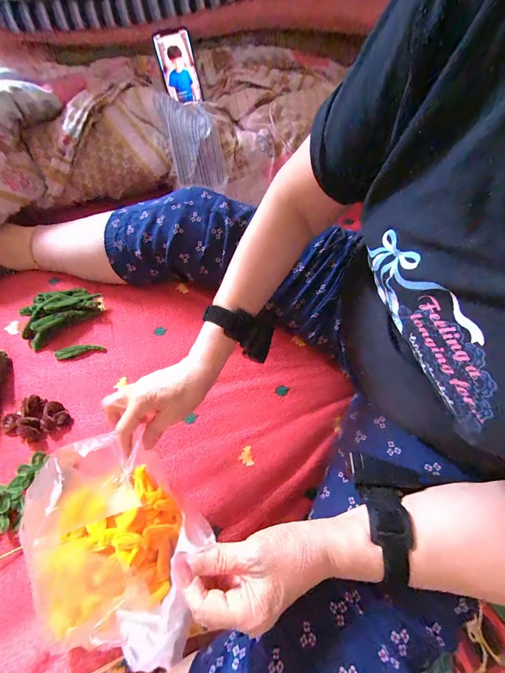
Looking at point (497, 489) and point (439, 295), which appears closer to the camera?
point (439, 295)

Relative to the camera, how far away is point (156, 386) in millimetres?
312

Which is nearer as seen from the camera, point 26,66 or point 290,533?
point 290,533

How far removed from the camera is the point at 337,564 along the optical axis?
0.789ft

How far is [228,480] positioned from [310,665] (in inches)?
7.68

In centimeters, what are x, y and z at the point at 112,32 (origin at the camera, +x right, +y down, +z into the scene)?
(-22.1, -47.9, 43.4)

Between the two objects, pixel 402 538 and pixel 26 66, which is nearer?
pixel 402 538

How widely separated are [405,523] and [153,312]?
45.1cm

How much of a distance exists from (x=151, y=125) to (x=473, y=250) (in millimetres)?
576

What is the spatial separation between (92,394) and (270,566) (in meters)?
0.357

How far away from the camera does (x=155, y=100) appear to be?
20.03 inches

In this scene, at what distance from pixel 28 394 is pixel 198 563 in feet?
1.234

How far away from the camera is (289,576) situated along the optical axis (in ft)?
0.757

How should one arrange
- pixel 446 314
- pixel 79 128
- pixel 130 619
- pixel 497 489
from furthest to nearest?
pixel 79 128
pixel 497 489
pixel 130 619
pixel 446 314

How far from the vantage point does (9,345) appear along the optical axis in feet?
1.538

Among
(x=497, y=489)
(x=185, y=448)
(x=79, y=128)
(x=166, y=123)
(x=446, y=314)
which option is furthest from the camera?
(x=166, y=123)

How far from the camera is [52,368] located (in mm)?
452

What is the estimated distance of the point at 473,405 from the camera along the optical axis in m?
0.201

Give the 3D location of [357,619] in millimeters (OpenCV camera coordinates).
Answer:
(96, 257, 251)

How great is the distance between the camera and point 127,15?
0.510 metres

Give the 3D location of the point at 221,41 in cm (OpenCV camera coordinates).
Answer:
(-5.6, -52.4, 49.0)

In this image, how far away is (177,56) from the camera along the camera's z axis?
20.28 inches

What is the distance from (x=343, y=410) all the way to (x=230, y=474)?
0.669ft
